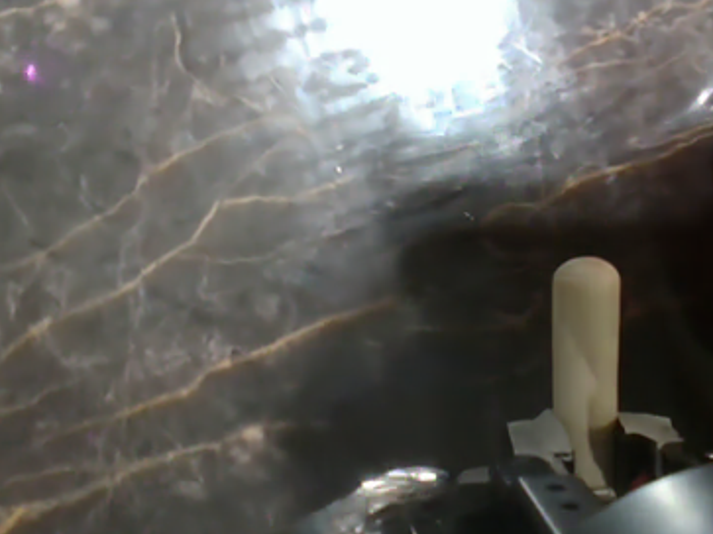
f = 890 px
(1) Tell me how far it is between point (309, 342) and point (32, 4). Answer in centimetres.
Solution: Approximately 13 cm.
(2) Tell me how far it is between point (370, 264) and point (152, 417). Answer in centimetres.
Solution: Approximately 9 cm.
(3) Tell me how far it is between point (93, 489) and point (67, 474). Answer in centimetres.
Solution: Approximately 1 cm.
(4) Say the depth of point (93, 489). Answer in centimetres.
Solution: Approximately 30 cm.
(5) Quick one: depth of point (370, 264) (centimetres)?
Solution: Approximately 29 cm.
